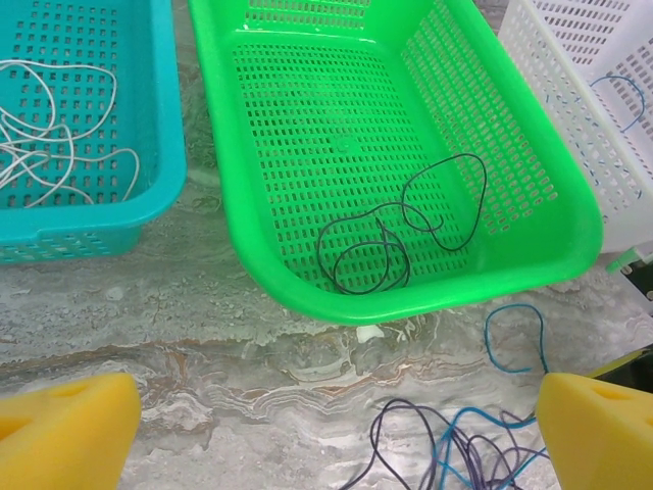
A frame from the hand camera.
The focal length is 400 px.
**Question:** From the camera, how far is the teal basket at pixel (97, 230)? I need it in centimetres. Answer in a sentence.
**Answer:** In this image, the depth of the teal basket at pixel (97, 230) is roughly 18.0 centimetres.

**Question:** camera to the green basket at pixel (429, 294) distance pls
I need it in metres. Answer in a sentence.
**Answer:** The green basket at pixel (429, 294) has a depth from the camera of 0.217 metres.

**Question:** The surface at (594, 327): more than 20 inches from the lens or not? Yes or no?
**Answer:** No

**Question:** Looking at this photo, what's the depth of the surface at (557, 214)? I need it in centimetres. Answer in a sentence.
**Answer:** Seen from the camera, the surface at (557, 214) lies at a depth of 29.9 centimetres.

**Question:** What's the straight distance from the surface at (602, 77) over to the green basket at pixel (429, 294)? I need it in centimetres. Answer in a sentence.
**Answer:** In the real scene, the surface at (602, 77) and the green basket at pixel (429, 294) are separated by 54.2 centimetres, point to point.

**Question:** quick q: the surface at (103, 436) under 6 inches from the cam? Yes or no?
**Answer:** Yes

